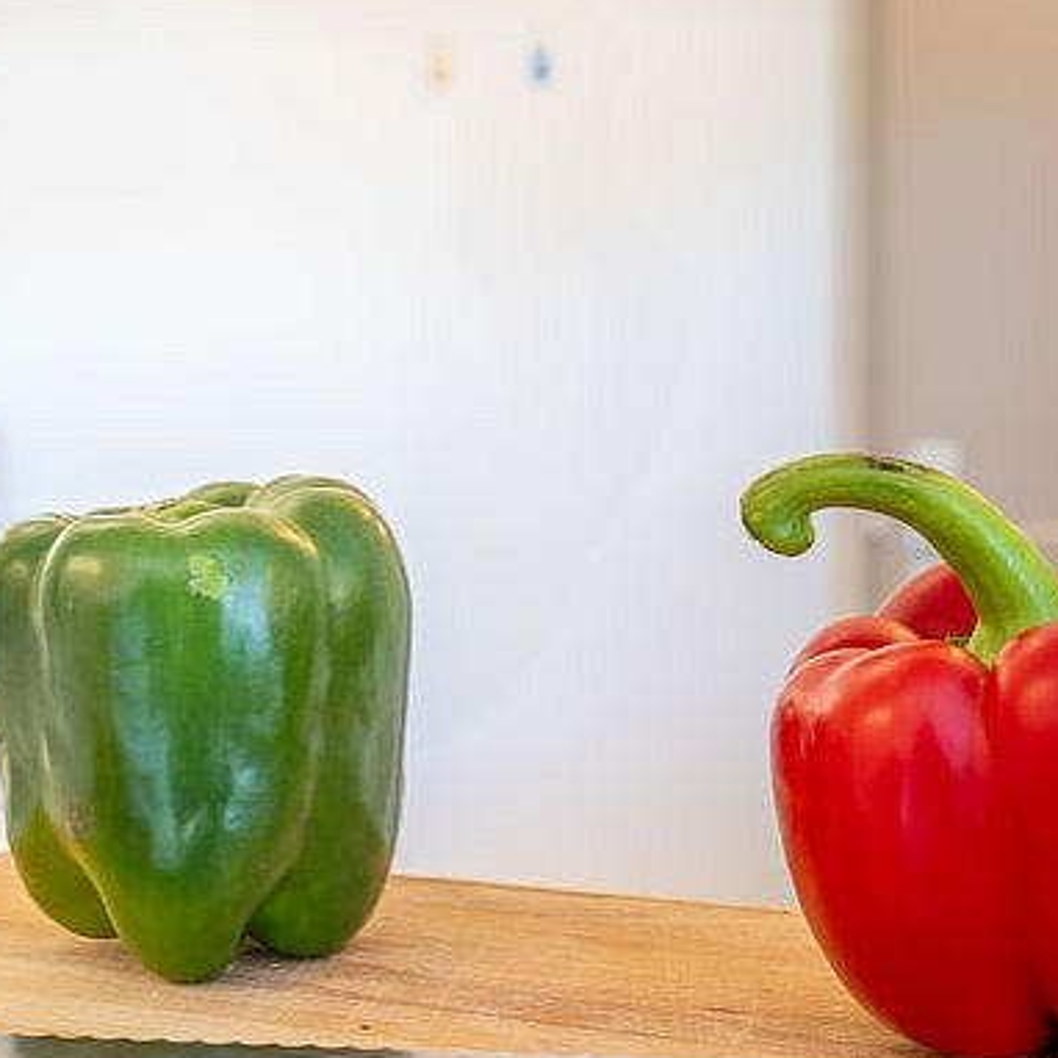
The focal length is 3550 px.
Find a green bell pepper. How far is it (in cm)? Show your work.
Location: (200, 715)
Endpoints: (200, 488), (206, 976)
Span in the image = sqrt((206 - 200)^2 + (976 - 488)^2) = 488 px
True span ≈ 9.2 cm
Depth = focal length * true span / span in the image = 3550 * 9.2 / 488 = 66.9 cm
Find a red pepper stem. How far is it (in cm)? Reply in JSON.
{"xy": [931, 516], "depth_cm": 61.5}
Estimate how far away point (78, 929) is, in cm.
69.6
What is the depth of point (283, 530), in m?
0.670
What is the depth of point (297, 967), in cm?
68.2
